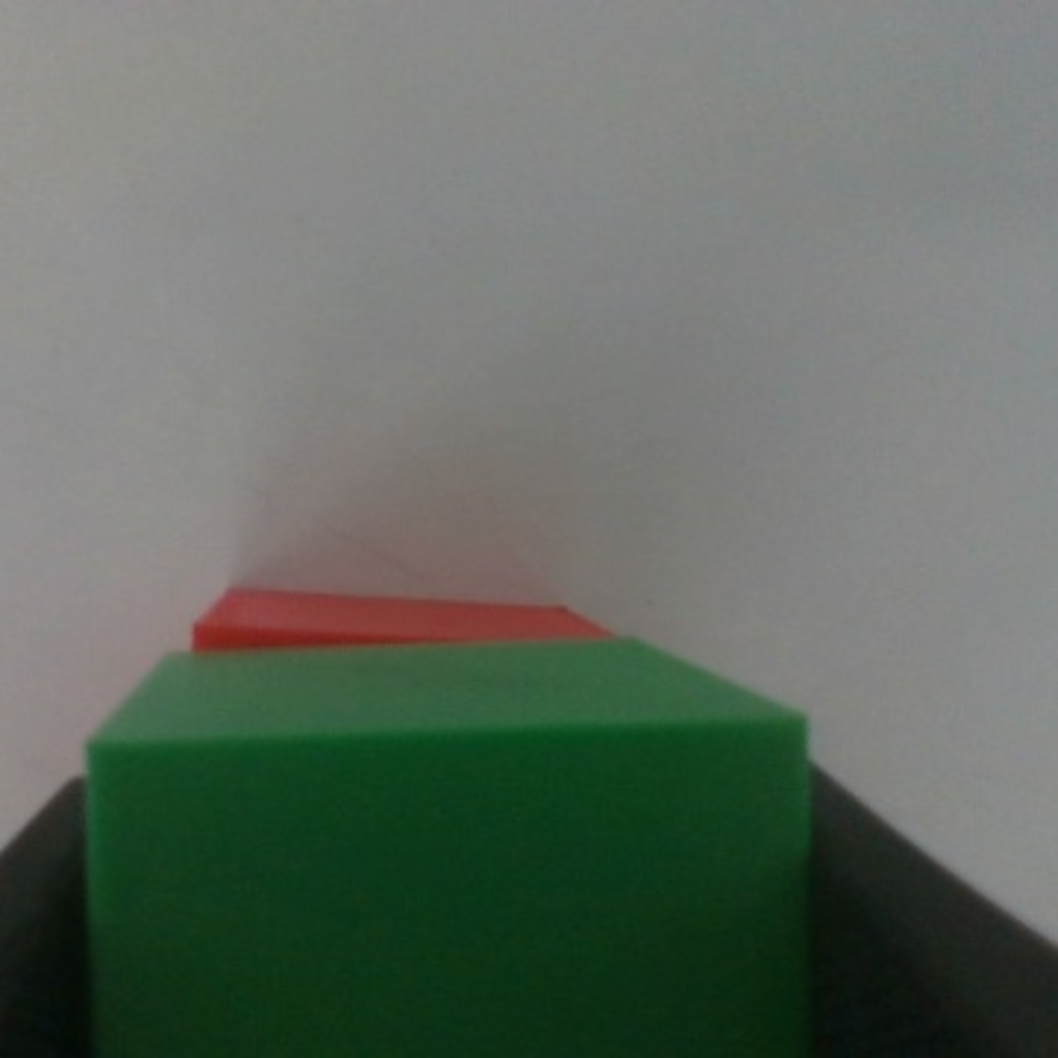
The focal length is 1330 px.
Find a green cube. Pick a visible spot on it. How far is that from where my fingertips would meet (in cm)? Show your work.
Where the fingertips would meet: at (446, 876), depth ≈ 11.9 cm
Green cube: at (451, 847), depth ≈ 9.3 cm
Ahead = object depth - fingertip depth = 9.3 - 11.9 = -2.6 cm
Right of the fingertips ≈ -0.1 cm
Down from the fingertips ≈ -0.9 cm
Distance = √(ahead² + right² + down²) = √((-2.6)² + (-0.1)² + (-0.9)²) = 2.8 cm
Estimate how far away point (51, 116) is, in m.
0.179
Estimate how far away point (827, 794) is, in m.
0.105
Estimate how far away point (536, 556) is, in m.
0.185
